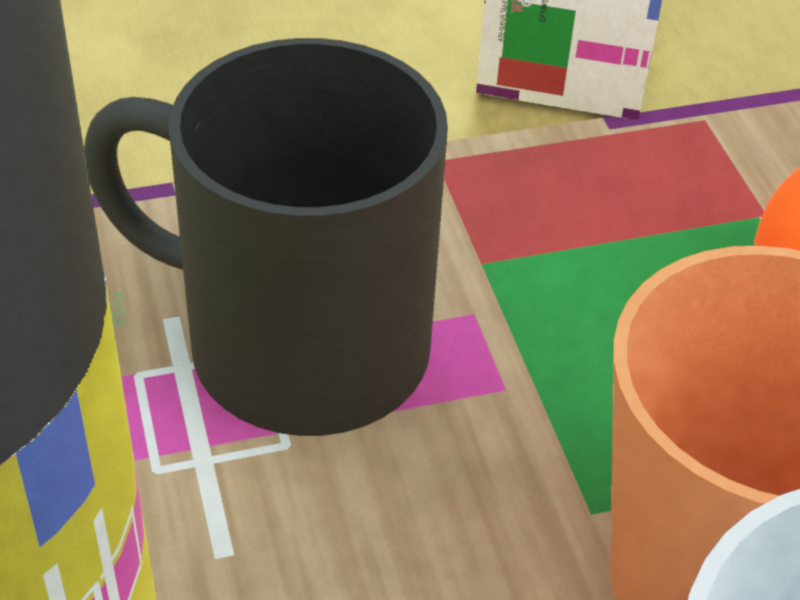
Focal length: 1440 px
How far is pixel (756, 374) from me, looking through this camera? 381 mm.
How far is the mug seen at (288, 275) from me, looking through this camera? 378 mm.
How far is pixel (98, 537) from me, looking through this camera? 262 mm.
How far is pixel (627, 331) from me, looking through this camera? 337 mm.
